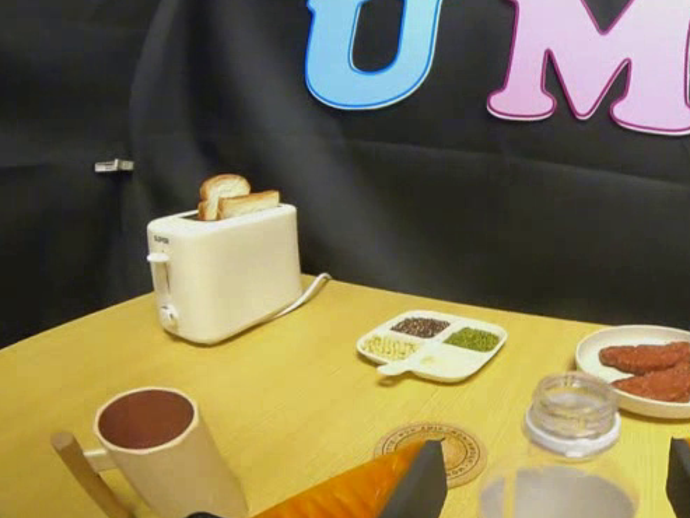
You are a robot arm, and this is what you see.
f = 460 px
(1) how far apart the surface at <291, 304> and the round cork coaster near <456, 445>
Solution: Approx. 40.4 centimetres.
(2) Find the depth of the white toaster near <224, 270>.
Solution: Approx. 56.3 centimetres.
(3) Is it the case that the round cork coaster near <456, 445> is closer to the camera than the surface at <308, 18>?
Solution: Yes.
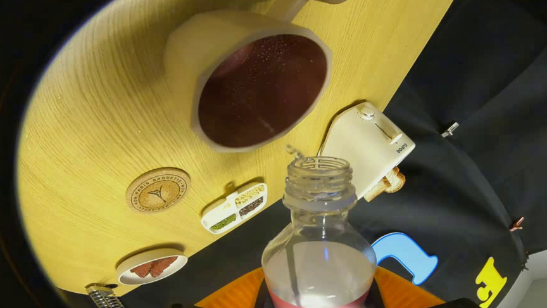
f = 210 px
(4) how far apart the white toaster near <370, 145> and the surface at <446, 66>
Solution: Approx. 84.4 centimetres.
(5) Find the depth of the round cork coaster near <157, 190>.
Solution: Approx. 22.8 centimetres.
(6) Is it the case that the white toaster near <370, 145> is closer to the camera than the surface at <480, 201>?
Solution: Yes.
